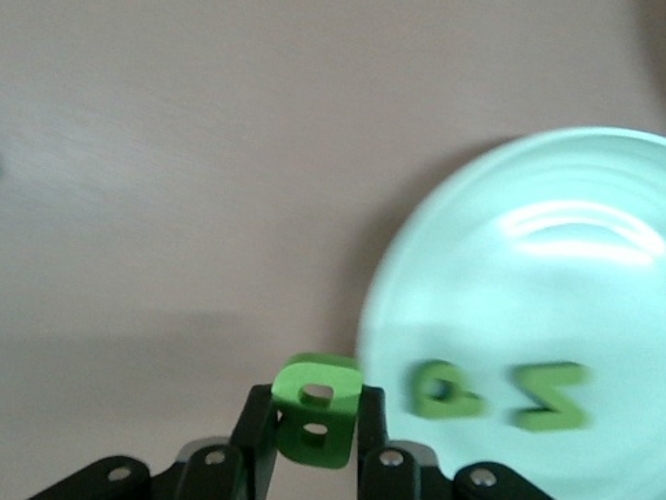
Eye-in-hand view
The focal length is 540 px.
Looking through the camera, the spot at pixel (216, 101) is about 231 mm away.
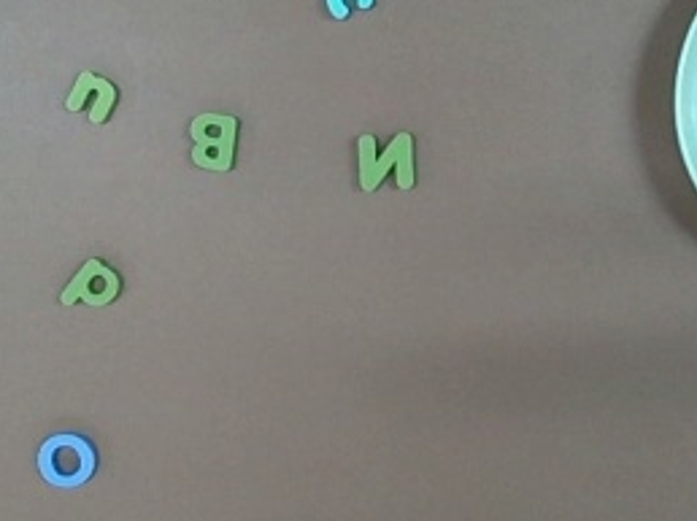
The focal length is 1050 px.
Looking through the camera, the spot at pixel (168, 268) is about 599 mm away.
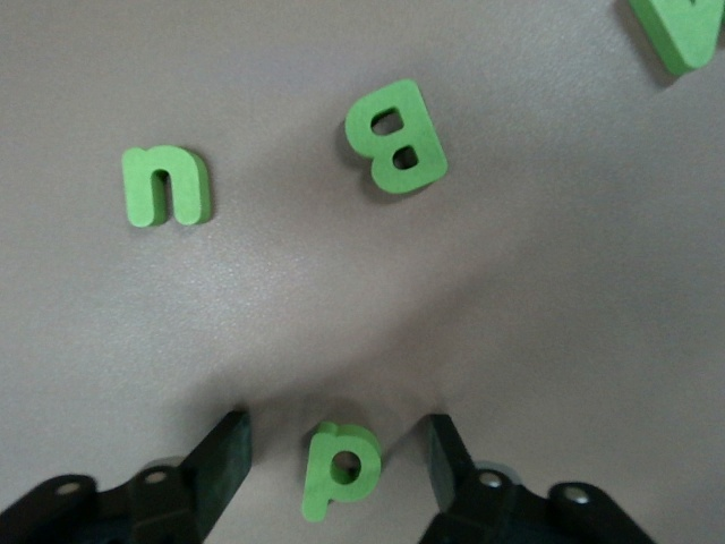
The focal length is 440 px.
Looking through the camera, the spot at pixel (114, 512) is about 106 mm away.
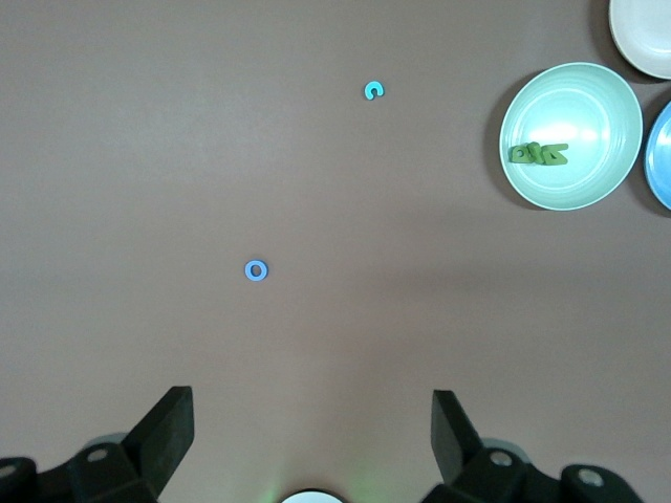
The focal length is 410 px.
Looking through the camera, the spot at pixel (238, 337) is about 648 mm away.
